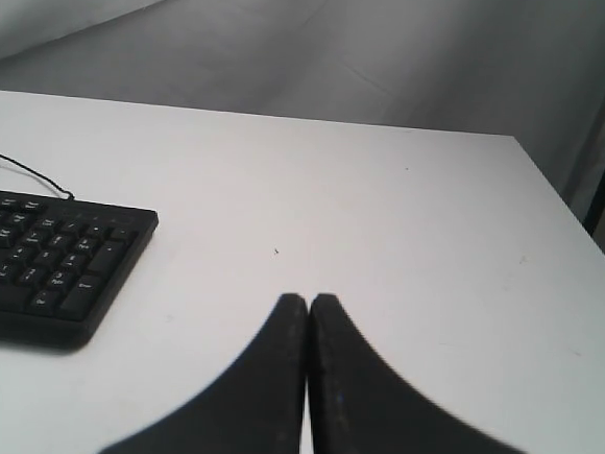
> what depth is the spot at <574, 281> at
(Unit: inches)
16.9 in
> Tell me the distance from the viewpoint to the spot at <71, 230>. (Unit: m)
0.396 m
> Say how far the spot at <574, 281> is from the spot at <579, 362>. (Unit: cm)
9.5 cm
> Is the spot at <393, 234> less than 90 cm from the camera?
Yes
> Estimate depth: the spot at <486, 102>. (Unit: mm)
838 mm
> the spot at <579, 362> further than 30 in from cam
No
